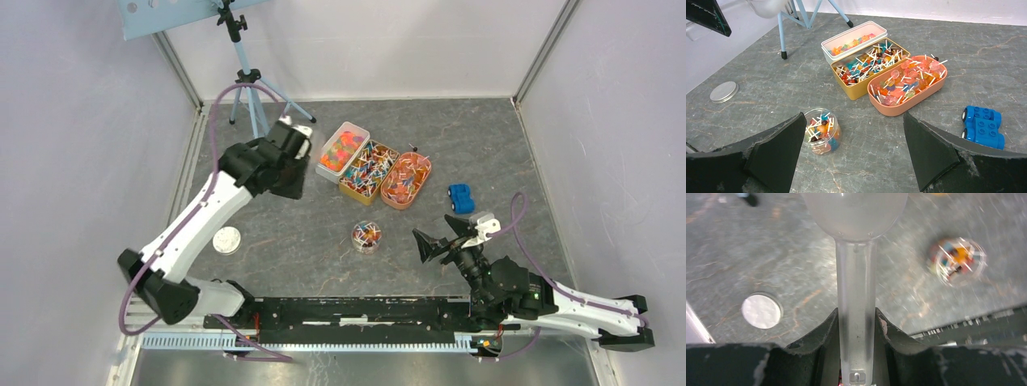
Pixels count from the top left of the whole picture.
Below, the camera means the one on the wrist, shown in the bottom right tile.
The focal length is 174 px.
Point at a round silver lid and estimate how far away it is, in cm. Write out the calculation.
Pixel: (761, 311)
Endpoints: (748, 297), (776, 324)
Apparent size = √((776 − 748)² + (324 − 297)²) = 39 px
Actual size ≈ 8.3 cm
Depth = focal length × actual size / apparent size = 174 × 8.3 / 39 = 37.0 cm
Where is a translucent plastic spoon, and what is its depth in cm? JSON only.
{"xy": [855, 273], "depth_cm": 10.7}
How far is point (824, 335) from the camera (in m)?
0.088
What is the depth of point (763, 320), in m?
0.382
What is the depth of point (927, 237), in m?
0.336
